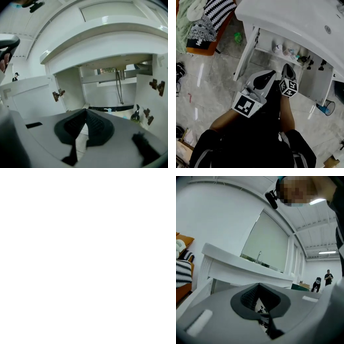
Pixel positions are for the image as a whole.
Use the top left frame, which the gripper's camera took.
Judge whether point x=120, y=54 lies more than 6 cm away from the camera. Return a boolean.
true
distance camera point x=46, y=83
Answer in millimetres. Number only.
229
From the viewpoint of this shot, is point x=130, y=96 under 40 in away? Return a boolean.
true
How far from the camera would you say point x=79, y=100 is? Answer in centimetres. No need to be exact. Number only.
56
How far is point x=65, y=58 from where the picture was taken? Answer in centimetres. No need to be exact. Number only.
20
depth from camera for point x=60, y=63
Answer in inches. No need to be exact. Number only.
9
